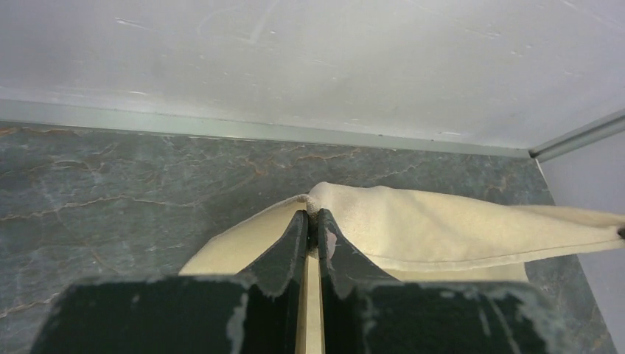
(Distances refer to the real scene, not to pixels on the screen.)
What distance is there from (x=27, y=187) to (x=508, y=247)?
456 millimetres

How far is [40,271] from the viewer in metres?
0.241

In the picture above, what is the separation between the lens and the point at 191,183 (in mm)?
314

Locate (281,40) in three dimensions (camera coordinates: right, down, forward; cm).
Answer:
(-3.1, -11.9, 27.4)

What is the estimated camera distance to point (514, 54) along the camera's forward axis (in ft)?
1.136

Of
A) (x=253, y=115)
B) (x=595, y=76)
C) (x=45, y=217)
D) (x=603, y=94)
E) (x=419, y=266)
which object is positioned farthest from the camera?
(x=603, y=94)

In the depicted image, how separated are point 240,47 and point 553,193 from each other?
2.202ft

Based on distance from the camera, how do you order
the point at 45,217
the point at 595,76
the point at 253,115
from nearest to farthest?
the point at 45,217 < the point at 253,115 < the point at 595,76

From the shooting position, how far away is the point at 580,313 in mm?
507

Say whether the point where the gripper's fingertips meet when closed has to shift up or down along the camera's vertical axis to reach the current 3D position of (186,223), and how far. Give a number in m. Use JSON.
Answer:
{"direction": "down", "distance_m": 0.024}

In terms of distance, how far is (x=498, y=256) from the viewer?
34.0 cm

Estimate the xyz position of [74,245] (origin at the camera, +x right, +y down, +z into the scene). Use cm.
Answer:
(-19.7, 5.4, 25.6)

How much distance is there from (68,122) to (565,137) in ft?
2.526

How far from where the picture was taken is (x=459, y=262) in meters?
0.334

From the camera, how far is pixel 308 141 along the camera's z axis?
15.52 inches

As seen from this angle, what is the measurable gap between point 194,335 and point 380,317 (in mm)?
18

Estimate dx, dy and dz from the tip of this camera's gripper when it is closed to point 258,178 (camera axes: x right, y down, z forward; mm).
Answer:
(-63, -18, 198)

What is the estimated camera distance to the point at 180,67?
11.10 inches

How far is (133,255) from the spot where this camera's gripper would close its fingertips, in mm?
203

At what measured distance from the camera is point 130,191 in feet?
0.944

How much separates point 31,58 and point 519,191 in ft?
2.179

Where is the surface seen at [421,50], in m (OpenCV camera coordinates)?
(0.104, -0.127, 0.315)

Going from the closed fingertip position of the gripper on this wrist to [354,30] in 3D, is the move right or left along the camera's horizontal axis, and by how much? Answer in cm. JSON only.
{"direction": "right", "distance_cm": 3.4}

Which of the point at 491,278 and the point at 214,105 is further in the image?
the point at 491,278

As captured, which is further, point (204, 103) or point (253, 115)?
point (253, 115)

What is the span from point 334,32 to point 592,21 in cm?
26.7

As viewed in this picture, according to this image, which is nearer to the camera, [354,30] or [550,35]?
[354,30]
